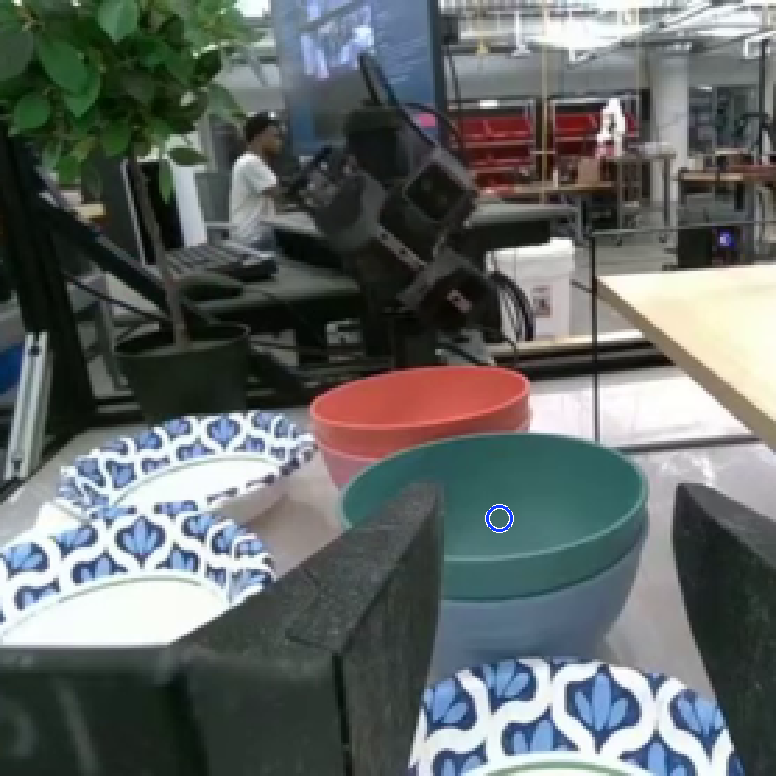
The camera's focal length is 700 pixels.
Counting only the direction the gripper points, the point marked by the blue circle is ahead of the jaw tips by twenty-six centimetres.
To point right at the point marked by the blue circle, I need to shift zero centimetres left and sixteen centimetres down.
